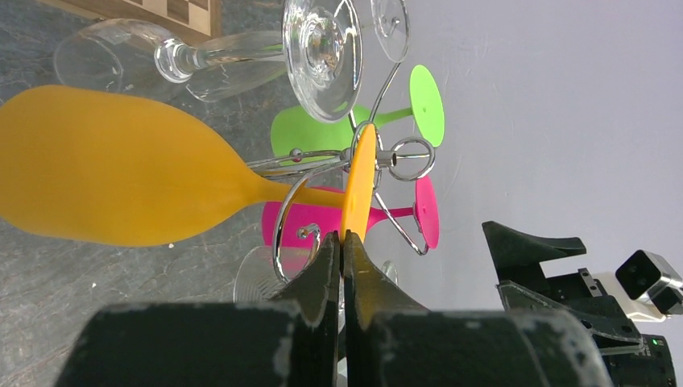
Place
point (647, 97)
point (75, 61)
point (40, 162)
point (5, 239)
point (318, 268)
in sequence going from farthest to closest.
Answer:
point (647, 97)
point (75, 61)
point (5, 239)
point (40, 162)
point (318, 268)

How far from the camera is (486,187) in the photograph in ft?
2.50

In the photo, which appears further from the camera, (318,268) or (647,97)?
(647,97)

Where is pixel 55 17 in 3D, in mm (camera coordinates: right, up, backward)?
(-296, 180, -351)

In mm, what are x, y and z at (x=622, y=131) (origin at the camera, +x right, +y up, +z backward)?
(505, 118, -635)

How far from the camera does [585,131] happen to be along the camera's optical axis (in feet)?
2.17

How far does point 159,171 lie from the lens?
15.7 centimetres

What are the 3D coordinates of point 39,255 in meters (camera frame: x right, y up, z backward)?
(-0.306, -0.060, -0.344)

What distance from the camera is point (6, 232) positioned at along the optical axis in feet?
1.06

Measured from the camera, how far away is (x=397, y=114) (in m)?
0.33

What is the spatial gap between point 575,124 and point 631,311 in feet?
1.46

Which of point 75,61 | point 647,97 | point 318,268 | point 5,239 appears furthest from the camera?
point 647,97

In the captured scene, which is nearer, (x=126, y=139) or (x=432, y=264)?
(x=126, y=139)

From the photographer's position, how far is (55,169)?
148mm

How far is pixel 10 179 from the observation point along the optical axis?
147mm

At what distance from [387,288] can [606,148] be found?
74.5 centimetres

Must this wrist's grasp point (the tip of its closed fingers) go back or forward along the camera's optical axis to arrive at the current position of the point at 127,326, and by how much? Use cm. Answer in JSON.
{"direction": "back", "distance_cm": 11.7}

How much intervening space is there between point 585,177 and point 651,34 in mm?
264

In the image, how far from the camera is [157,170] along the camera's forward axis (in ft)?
0.52

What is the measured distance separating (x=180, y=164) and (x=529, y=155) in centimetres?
71.7

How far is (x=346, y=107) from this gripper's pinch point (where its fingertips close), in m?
0.07

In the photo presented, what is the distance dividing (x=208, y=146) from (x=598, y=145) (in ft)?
2.40

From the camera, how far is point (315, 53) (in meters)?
0.16

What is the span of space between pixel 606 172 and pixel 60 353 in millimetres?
866

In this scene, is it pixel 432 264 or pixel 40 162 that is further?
pixel 432 264

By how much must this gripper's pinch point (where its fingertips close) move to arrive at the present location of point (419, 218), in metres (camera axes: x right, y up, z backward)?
(0.064, -0.002, -0.153)

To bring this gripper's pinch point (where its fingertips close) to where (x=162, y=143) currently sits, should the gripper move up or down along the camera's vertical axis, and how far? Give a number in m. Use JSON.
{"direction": "up", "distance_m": 0.042}
